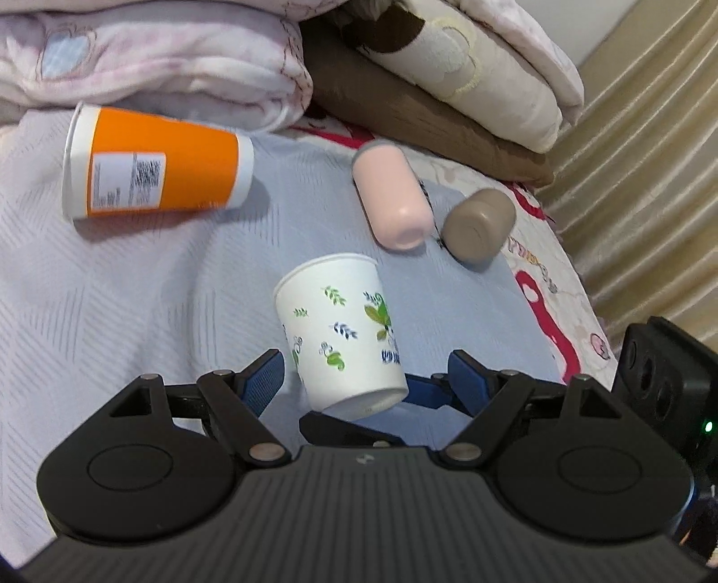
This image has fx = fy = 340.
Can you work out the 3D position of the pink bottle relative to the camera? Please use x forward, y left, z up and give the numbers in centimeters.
(30.0, -3.1, 6.3)
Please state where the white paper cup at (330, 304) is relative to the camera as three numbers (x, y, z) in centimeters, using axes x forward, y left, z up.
(16.3, 1.6, -1.3)
